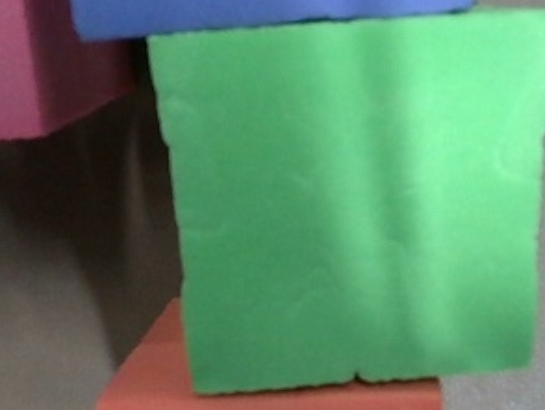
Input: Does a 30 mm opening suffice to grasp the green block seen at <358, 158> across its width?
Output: No
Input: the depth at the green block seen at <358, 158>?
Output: 4.1 in
